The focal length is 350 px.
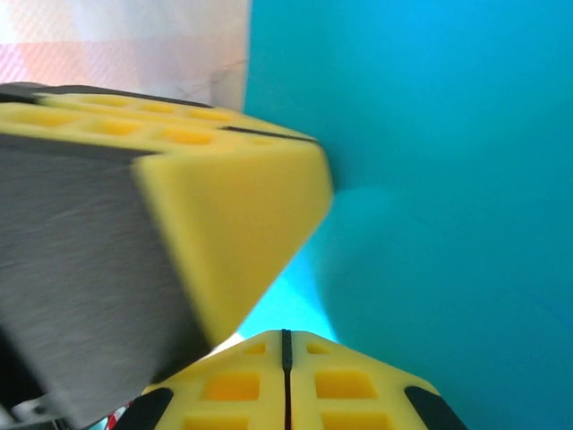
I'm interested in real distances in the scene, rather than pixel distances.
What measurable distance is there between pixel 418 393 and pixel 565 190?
0.040m

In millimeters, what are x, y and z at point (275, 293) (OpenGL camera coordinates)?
(-2, -26, -118)

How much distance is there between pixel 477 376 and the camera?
0.071 m

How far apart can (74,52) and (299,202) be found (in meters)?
0.167

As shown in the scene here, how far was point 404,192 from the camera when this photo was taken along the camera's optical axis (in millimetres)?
68

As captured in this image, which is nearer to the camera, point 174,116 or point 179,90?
point 174,116

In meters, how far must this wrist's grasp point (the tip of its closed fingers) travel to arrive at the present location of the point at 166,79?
0.094

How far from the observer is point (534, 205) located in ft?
0.175

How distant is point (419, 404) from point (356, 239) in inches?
1.41

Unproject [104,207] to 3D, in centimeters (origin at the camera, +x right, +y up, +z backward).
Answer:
(-2.5, 0.1, -4.8)

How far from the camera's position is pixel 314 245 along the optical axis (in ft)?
0.308

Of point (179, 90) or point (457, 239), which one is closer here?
point (457, 239)

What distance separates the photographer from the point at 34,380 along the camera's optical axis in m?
0.070

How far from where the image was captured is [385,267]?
0.258ft

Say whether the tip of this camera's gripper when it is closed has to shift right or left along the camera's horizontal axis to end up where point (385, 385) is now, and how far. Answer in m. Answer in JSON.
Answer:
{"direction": "right", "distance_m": 0.017}

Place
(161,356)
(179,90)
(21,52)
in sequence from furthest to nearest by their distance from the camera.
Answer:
1. (21,52)
2. (179,90)
3. (161,356)

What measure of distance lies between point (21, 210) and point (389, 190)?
0.203 ft

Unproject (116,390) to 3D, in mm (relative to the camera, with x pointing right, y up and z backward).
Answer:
(-30, -32, -63)

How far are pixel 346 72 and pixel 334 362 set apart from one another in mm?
58

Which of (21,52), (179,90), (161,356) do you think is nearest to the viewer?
(161,356)

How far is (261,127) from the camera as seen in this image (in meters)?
0.079

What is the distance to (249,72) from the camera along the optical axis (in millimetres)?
88

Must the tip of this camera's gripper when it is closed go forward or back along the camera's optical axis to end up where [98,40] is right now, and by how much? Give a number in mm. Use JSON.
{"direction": "forward", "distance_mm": 53}

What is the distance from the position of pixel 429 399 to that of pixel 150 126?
0.221ft

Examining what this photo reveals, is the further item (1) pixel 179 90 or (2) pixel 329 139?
(1) pixel 179 90

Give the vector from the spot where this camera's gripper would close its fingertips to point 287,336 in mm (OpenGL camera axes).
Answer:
(0, 6, 9)

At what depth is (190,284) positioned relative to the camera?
0.179ft
